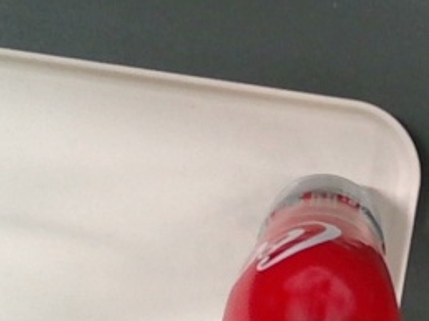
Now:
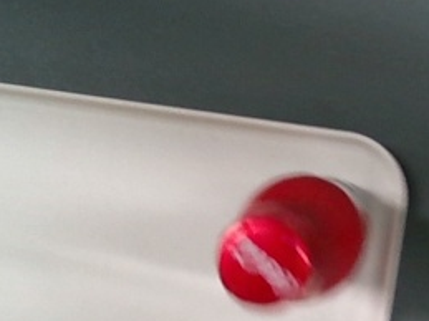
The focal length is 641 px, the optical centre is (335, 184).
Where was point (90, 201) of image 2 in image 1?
[50, 179]
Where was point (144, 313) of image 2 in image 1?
[115, 310]
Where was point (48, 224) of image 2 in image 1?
[2, 205]
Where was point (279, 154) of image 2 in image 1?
[271, 128]
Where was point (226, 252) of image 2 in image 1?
moved
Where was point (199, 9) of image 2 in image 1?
out of view
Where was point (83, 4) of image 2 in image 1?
out of view
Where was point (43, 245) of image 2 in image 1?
out of view
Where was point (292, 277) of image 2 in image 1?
moved
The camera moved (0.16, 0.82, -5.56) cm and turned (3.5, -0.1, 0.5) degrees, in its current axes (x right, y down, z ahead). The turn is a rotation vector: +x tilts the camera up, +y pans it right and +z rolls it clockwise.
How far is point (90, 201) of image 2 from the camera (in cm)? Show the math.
Match in image 1: (50, 179)
Lens distortion: small
Corrected for the turn = (50, 179) rotated by (-3.5, 0.1, -0.5) degrees = (51, 221)
Disparity in x = 51 - 90 = -39 px
Pixels from centre = 51 - 335 = -284 px
Depth = (focal length × move right - pixels from centre × move ahead) / disparity = (641 × 0.16 - (-284) × (-5.56)) / (-39) = (102.56 - 1579.04) / (-39) = -1476.48 / (-39) = 37.9 cm
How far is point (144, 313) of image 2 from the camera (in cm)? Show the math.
Match in image 1: (115, 310)
Lens distortion: small
Corrected for the turn = (115, 310) rotated by (-3.5, 0.1, -0.5) degrees = (114, 353)
Disparity in y = 353 - 313 = 40 px
Pixels from centre = 353 - 184 = 169 px
Depth = (focal length × move down - pixels from centre × move ahead) / disparity = (641 × 0.82 - 169 × (-5.56)) / 40 = (525.62 - (-939.64)) / 40 = 1465.26 / 40 = 36.6 cm
